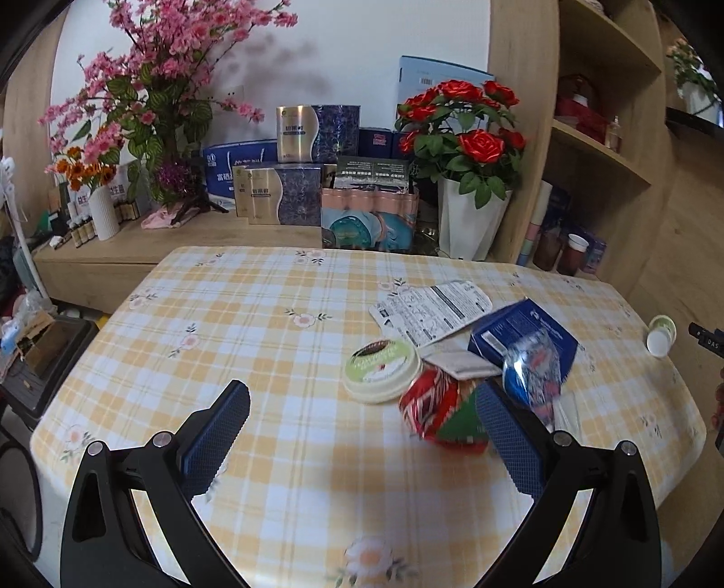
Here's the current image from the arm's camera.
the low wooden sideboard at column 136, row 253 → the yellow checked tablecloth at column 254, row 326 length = 56.7 cm
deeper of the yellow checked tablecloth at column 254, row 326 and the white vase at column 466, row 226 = The white vase
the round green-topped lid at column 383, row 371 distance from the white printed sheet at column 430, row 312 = 15.2 cm
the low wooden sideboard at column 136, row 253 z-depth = 59.8 cm
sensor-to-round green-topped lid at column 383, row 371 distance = 27.3 cm
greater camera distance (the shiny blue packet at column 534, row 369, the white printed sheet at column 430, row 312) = The white printed sheet
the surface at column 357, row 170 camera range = 63.5 cm
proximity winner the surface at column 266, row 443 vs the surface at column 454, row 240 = The surface at column 266, row 443
